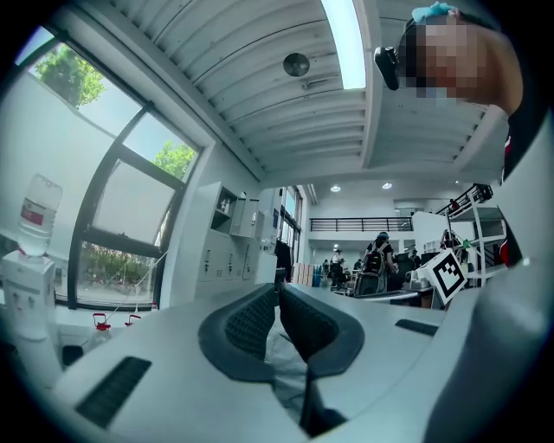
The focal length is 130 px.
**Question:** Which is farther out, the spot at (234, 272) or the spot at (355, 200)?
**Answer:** the spot at (355, 200)

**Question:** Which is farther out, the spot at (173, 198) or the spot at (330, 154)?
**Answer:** the spot at (330, 154)

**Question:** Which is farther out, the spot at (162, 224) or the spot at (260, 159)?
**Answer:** the spot at (260, 159)

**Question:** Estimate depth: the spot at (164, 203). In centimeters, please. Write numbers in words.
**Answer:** one hundred thirty-seven centimetres

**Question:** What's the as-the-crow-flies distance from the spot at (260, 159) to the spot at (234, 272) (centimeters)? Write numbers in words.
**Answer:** two hundred thirteen centimetres

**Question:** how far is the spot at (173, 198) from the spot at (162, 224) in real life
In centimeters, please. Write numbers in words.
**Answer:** thirty-seven centimetres

